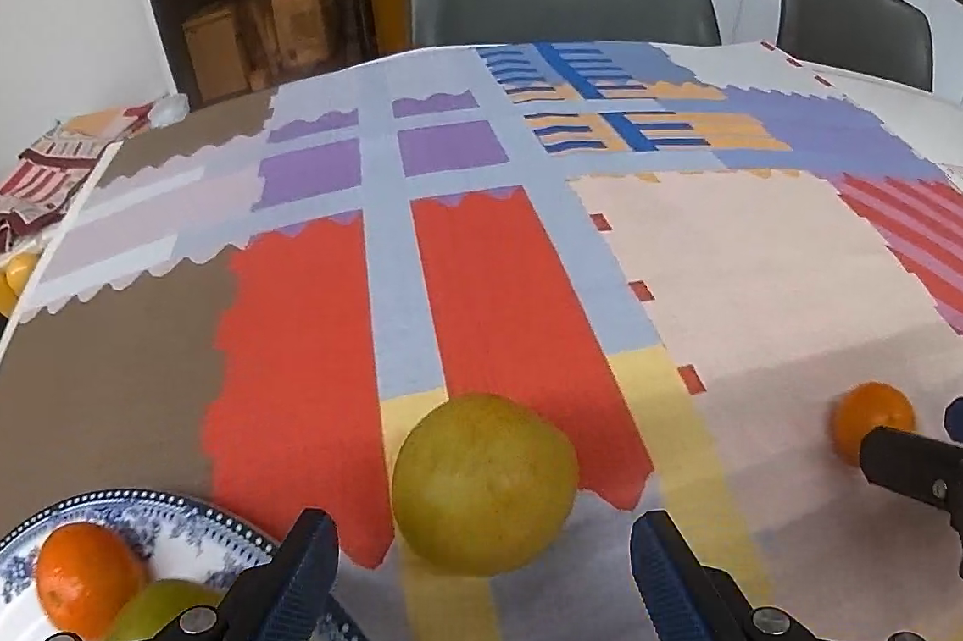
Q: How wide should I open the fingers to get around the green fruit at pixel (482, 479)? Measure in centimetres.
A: roughly 4.5 cm
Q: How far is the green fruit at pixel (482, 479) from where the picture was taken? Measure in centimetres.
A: roughly 12.0 cm
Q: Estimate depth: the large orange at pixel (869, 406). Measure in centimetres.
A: roughly 14.7 cm
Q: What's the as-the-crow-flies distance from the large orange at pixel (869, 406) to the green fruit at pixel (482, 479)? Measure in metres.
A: roughly 0.139 m
